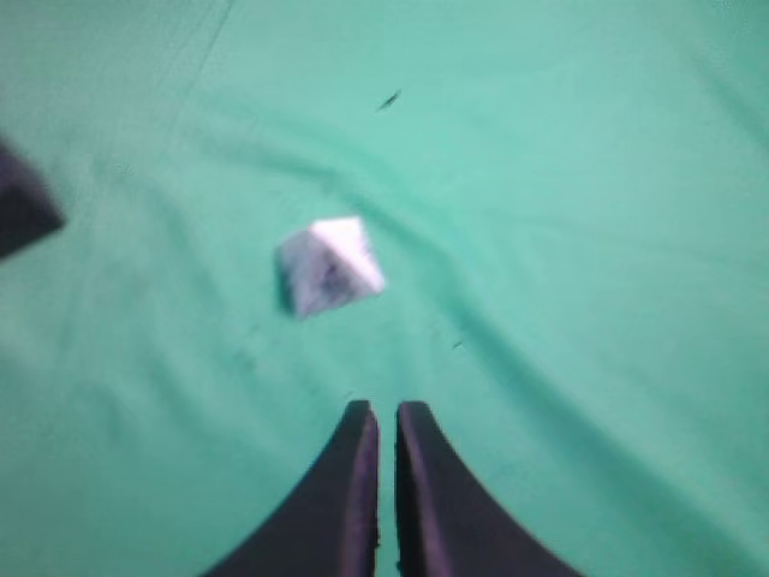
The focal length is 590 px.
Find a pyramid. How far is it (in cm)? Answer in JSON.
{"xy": [329, 267], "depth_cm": 36.4}
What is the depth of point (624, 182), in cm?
41.3
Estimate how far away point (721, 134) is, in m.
0.426
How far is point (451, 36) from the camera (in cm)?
49.3
